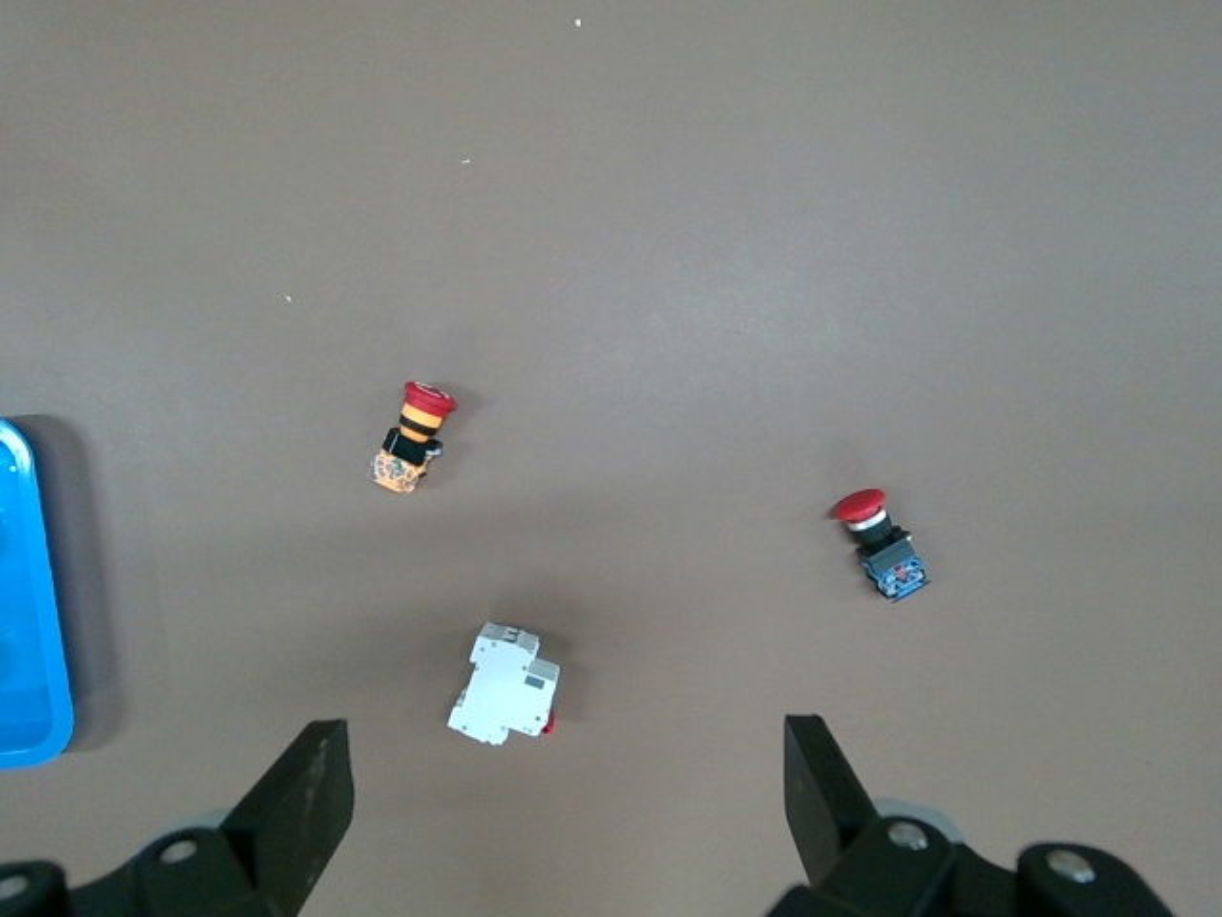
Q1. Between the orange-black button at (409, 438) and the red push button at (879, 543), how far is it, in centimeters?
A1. 34.8 cm

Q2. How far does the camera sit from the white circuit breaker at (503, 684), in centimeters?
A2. 53.5 cm

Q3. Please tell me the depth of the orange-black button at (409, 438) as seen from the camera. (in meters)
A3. 0.529 m

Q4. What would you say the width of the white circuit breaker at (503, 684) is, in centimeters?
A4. 6.2 cm

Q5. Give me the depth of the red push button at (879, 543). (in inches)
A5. 21.2 in

